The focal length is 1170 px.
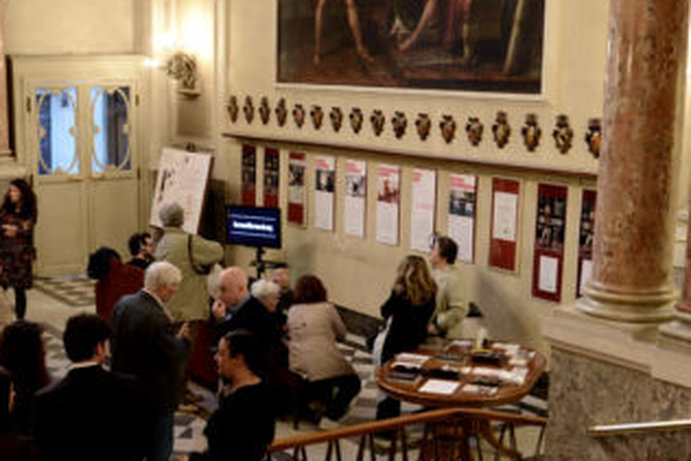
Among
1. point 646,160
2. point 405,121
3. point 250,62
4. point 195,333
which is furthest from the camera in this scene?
point 250,62

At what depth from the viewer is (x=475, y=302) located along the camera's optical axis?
34.4 ft

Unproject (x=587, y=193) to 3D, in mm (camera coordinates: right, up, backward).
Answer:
(1878, 277, -9404)

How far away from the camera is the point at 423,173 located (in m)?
11.2

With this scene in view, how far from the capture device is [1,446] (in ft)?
14.5

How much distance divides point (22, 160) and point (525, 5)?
745cm

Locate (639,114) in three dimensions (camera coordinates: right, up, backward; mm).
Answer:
(1328, 517, -5514)

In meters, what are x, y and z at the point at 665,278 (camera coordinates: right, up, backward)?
(1.49, -0.23, -5.62)

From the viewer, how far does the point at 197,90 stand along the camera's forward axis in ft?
48.4

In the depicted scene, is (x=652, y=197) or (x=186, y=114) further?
(x=186, y=114)

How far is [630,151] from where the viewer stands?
5552 millimetres

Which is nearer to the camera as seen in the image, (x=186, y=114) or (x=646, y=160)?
(x=646, y=160)

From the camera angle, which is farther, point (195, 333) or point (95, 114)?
point (95, 114)

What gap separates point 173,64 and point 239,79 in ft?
4.55

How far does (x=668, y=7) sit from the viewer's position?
5482 mm

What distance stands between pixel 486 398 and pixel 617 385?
201 centimetres

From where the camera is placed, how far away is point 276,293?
818 centimetres

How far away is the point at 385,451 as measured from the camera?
8.52 meters

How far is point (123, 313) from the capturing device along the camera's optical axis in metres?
6.55

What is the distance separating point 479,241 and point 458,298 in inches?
58.3

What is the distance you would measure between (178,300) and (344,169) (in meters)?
3.24

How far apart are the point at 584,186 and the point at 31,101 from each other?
8.00 m

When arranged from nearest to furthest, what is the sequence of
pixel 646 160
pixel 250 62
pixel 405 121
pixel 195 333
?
pixel 646 160 → pixel 195 333 → pixel 405 121 → pixel 250 62
